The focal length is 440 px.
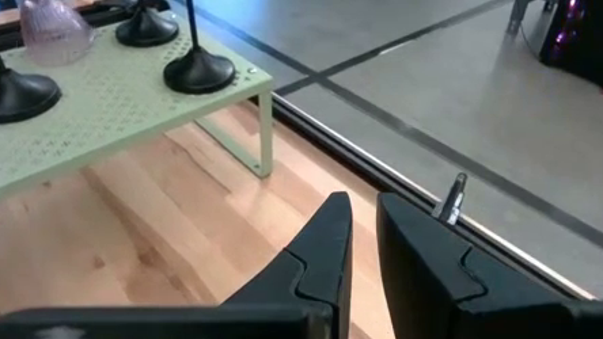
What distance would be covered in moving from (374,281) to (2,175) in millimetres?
317

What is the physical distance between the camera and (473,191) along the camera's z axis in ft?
5.575

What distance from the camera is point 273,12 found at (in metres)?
2.948

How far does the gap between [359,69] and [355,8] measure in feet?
2.788

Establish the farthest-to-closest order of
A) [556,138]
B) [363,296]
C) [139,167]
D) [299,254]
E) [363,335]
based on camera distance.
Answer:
[556,138]
[139,167]
[363,296]
[363,335]
[299,254]

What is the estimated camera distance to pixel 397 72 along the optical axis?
2380 millimetres

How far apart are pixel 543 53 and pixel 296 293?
2.891 metres

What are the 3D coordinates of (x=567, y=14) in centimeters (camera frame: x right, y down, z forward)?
(145.6, -85.0, 226.2)

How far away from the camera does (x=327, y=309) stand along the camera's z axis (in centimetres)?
5.7

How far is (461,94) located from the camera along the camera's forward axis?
222.3 cm

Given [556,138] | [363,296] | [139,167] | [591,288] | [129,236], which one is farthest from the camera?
[556,138]

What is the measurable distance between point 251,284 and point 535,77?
271.1cm

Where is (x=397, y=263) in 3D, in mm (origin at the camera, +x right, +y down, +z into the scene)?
(19, 18, 86)

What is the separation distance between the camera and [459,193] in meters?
0.461

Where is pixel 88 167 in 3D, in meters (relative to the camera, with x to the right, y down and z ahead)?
(-0.250, -0.003, 0.537)

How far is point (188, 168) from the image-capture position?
53.7cm

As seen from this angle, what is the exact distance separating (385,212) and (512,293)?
0.123 ft

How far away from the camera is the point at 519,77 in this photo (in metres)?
2.352

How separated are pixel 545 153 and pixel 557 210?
1.160 ft

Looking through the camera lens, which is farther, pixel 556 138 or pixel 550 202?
pixel 556 138

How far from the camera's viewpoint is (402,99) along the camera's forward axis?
2.172 m

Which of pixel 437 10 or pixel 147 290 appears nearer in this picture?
pixel 147 290

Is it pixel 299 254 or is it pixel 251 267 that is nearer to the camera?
pixel 299 254
